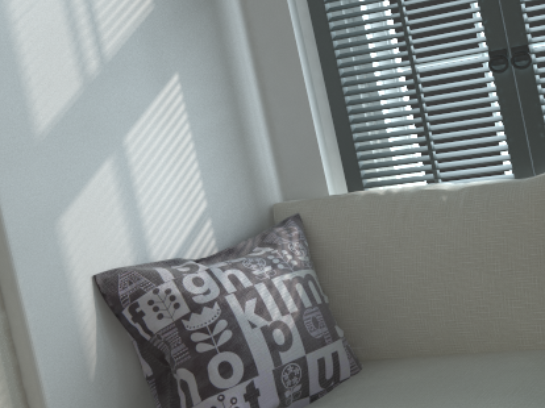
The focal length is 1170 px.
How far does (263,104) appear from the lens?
8.50 ft

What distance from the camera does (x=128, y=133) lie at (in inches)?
87.7

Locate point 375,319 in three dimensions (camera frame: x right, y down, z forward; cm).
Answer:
(21, 23, 237)

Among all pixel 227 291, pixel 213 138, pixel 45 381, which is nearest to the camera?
pixel 45 381

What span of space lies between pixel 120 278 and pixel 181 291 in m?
0.11

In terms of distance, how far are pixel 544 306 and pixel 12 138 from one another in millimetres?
1001

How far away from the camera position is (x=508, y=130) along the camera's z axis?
227 cm

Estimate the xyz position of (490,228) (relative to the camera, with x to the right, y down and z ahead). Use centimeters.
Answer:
(42, 5, 223)

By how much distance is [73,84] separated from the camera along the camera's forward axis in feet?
6.96

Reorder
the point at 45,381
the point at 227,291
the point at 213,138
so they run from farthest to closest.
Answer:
1. the point at 213,138
2. the point at 227,291
3. the point at 45,381

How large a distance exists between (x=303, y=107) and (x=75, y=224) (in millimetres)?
654

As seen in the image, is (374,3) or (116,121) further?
(374,3)

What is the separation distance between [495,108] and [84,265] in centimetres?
84

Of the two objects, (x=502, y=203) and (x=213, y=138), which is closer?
(x=502, y=203)

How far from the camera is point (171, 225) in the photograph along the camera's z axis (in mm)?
2306

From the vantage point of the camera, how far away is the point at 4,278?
1.99 m

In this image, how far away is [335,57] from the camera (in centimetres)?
245

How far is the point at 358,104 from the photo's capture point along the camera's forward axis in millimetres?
2511

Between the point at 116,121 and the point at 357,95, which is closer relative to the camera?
the point at 116,121

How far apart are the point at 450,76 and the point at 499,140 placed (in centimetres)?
16

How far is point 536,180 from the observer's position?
2.21 meters

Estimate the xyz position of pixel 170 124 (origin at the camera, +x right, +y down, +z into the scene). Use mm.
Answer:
(-199, -158, 2328)

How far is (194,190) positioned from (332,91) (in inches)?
14.3
